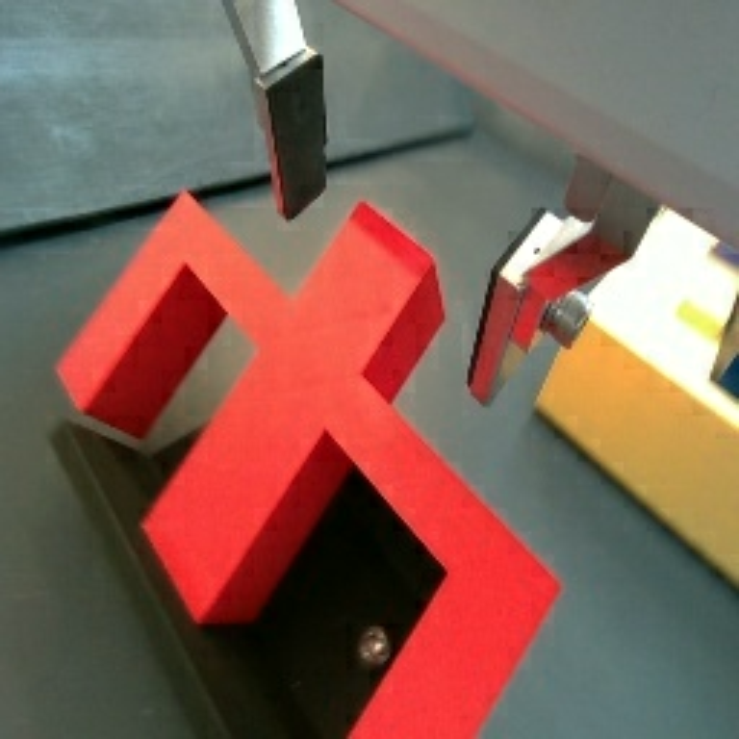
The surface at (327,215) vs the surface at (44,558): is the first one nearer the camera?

no

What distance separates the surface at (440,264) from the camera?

about 333 millimetres

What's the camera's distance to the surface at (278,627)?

about 149 millimetres

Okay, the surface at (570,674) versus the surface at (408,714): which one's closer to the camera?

the surface at (408,714)

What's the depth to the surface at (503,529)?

about 104 millimetres

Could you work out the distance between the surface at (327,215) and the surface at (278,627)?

about 246 millimetres

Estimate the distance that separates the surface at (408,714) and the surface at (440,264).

about 264 millimetres

